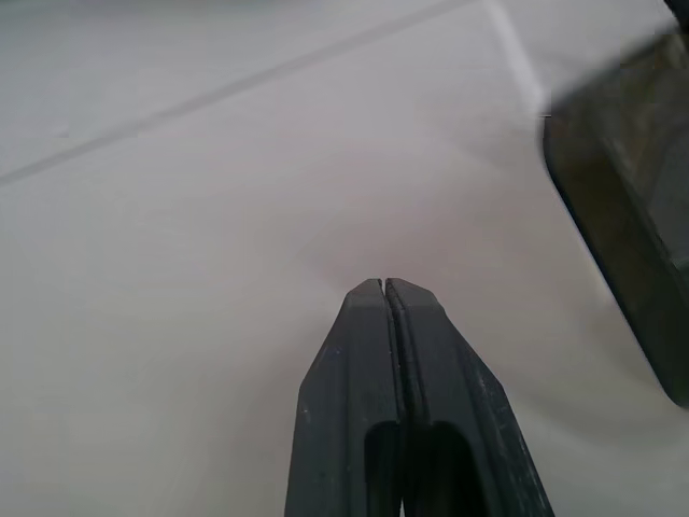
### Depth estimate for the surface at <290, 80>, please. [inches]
The surface at <290, 80> sits 7.8 in from the camera.

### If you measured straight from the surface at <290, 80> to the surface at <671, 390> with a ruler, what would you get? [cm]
The straight-line distance between the surface at <290, 80> and the surface at <671, 390> is 18.4 cm.

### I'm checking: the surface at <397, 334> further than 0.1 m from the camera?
No.

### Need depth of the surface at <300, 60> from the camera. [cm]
The range from the camera to the surface at <300, 60> is 21.2 cm.

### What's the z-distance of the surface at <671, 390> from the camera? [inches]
Along the camera's viewing axis, the surface at <671, 390> is 3.9 in out.

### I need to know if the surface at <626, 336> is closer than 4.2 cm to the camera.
No.

